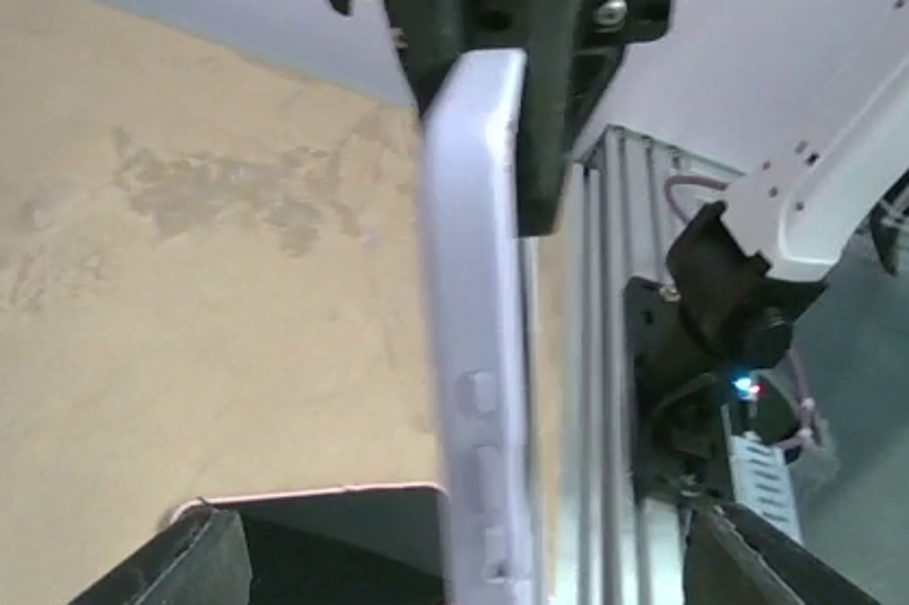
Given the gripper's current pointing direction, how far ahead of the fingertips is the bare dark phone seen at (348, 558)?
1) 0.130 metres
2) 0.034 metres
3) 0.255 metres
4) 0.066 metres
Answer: 3
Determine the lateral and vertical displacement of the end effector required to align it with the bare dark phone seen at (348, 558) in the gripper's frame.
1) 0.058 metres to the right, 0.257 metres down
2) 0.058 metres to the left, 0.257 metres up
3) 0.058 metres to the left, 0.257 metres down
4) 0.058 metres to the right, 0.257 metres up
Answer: 3
